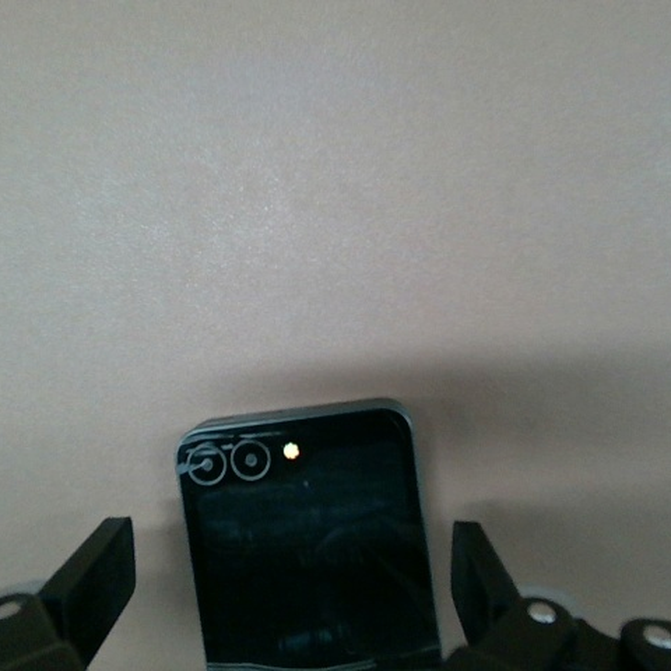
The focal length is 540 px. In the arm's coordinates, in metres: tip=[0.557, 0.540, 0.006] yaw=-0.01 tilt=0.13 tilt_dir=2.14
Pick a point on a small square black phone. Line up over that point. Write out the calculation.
Small square black phone: pixel (302, 545)
Spot straight below the gripper: (297, 534)
Error right in the image ≈ 0.002 m
Error up in the image ≈ -0.001 m
Image right, in the arm's axes = (cos(yaw), sin(yaw)) = (cos(-0.01), sin(-0.01)) = (1.000, -0.010)
Image up, in the arm's axes = (-sin(yaw), cos(yaw)) = (0.010, 1.000)
Move = error right × image right + error up × image up = 0.002 × (1.000, -0.010) + (-0.001) × (0.010, 1.000) = (0.002, -0.001) m
New position = tip + move = (0.557, 0.540) + (0.002, -0.001) = (0.559, 0.539) m
Distance to move = √(0.002² + (-0.001)²) = 0.002 m
Lined up before moving (within 0.02 m)? 0.002 < 0.02, so yes
